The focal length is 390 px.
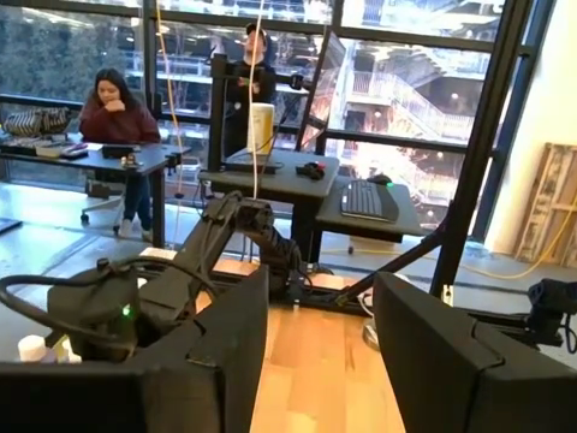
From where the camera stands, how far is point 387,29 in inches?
131.01

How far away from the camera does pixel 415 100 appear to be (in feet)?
11.527

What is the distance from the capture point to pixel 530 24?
10.306 feet

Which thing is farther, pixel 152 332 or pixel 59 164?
pixel 59 164

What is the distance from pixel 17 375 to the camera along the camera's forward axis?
34mm

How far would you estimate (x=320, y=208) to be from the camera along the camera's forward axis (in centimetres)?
137.7

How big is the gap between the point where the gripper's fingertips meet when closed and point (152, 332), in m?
0.332

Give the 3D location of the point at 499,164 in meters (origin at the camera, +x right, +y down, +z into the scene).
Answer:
(1.918, -0.476, 3.549)

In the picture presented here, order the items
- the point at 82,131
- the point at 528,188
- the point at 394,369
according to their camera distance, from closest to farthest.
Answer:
1. the point at 394,369
2. the point at 82,131
3. the point at 528,188

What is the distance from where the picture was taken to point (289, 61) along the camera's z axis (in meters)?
3.433

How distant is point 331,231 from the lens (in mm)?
1331

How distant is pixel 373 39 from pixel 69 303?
11.705ft

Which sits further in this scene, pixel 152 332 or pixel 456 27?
pixel 456 27

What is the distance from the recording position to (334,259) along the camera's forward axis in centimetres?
304.4

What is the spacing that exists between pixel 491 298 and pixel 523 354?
3177mm

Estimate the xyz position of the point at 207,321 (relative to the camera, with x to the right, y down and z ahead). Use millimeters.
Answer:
(-15, 20, 73)

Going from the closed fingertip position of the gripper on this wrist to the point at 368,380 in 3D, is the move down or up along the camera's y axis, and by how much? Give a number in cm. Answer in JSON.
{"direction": "down", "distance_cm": 27.8}

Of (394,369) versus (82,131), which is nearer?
(394,369)

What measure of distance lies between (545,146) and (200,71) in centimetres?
305.2

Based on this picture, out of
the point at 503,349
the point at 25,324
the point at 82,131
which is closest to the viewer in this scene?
the point at 503,349

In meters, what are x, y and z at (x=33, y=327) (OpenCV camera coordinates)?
(-1.330, 0.578, 1.982)

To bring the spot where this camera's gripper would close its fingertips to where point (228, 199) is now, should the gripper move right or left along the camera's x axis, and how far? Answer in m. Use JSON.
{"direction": "left", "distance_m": 0.097}

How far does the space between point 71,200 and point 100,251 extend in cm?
117.4

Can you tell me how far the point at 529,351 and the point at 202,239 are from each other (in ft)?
1.541

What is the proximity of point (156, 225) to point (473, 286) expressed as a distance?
7.807 feet

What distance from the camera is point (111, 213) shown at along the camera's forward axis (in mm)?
3385

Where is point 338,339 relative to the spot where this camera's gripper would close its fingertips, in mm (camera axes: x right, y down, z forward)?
(94, 236, 697)
